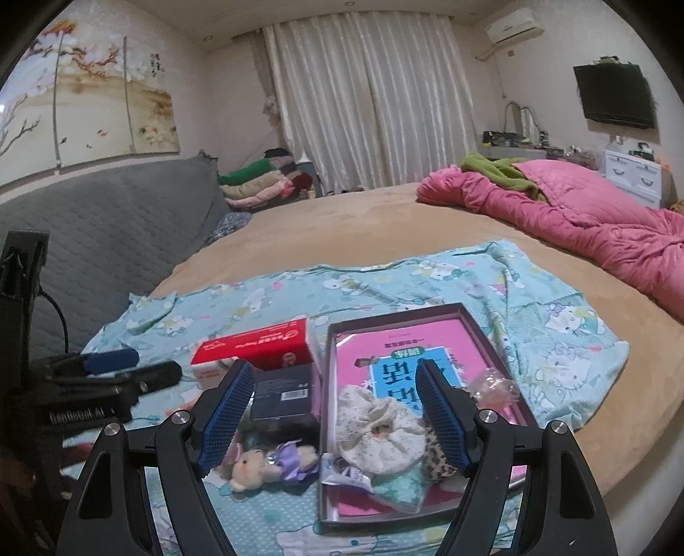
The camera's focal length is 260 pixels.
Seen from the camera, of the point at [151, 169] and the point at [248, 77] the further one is the point at [248, 77].
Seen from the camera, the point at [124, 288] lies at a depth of seven hundred twenty-nine millimetres.
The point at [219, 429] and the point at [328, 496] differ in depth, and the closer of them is the point at [219, 429].
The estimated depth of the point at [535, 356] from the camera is two hundred eighty-six millimetres.
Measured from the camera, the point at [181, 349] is four hundred seventy-three millimetres away.
